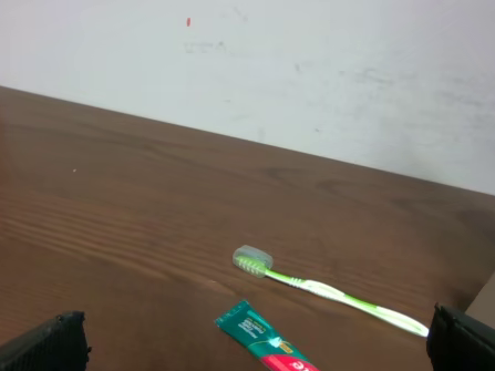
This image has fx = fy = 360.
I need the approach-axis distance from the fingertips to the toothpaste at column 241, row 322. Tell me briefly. Close to 5.8 inches.
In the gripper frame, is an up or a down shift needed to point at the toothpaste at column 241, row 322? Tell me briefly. Move down.
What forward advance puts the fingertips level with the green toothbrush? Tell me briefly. Roughly 8.7 inches ahead of the tips.
